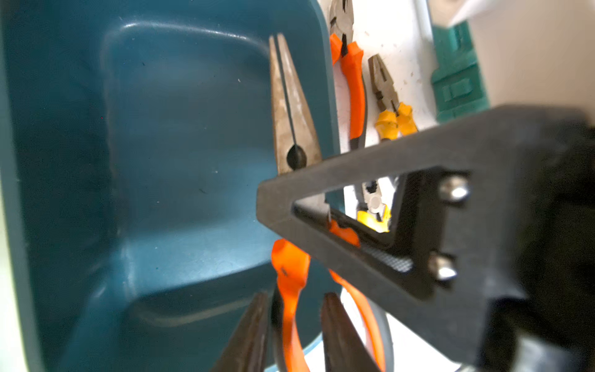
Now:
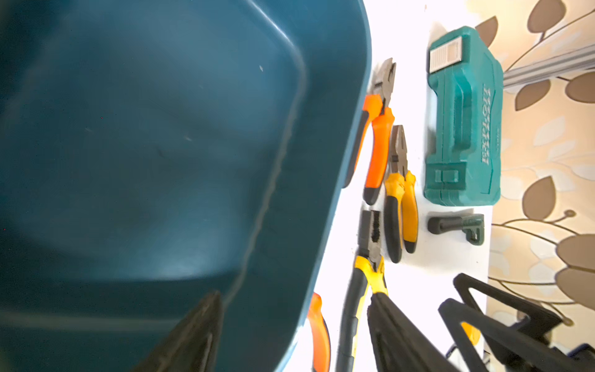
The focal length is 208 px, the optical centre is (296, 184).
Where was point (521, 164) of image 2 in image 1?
out of view
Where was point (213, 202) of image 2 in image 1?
[186, 206]
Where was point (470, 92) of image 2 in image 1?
out of view
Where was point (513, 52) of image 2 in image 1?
out of view
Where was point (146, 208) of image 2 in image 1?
[131, 228]
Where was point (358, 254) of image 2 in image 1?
[359, 209]
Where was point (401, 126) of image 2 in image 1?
[376, 57]
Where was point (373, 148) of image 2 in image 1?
[350, 95]
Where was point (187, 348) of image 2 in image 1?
on the gripper
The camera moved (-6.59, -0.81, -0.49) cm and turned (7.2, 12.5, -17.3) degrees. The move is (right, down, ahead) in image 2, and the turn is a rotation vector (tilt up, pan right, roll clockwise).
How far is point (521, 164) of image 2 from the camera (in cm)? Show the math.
Same point in image 1: out of view, so can't triangulate
Estimated depth ≈ 57.2 cm
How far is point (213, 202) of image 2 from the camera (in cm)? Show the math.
Same point in image 1: (186, 206)
Lens distortion: small
Without the rotation = (186, 206) rotated by (-7.2, -12.5, 17.3) degrees = (112, 191)
Shift in x = 112 - 213 = -101 px
Pixels from centre = 112 - 296 = -184 px
Depth = (focal length · move right - pixels from centre · move ahead) / shift = (208 · (-6.59) - (-184) · (-0.49)) / (-101) = (-1370.72 - 90.16) / (-101) = -1460.88 / (-101) = 14.5 cm
